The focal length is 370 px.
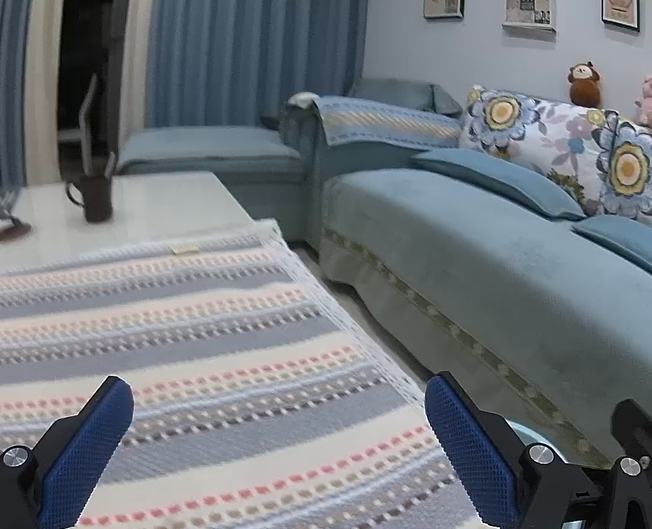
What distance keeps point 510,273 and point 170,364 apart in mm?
636

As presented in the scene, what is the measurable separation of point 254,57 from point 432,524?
2464mm

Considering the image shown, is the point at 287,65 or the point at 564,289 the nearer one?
the point at 564,289

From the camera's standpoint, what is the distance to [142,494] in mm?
193

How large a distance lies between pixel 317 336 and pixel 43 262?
0.45 m

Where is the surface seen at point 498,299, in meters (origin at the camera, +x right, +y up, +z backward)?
(0.359, -0.068, -0.698)

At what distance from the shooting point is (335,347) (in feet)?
1.27

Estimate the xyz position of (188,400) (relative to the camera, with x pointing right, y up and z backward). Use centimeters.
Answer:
(-11.7, -11.8, -28.6)

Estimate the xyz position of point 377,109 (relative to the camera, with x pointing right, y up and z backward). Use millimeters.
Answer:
(207, 588, -1303)

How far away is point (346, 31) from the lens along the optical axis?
2.28 metres

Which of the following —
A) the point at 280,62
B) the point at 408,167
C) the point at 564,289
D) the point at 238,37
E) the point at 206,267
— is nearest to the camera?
the point at 206,267

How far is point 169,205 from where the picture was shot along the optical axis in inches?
30.66

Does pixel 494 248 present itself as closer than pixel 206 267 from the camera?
No

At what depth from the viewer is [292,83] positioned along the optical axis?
226.5 centimetres

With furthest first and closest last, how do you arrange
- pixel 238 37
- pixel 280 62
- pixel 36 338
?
pixel 280 62, pixel 238 37, pixel 36 338

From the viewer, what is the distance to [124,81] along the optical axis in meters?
1.78

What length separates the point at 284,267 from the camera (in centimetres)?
54.0

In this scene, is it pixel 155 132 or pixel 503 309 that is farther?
pixel 155 132

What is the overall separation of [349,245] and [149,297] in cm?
84.1

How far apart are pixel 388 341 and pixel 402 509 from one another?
864 millimetres

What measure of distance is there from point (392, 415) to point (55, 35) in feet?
8.18

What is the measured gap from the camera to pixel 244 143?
1.50 metres

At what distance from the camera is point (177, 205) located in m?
0.79
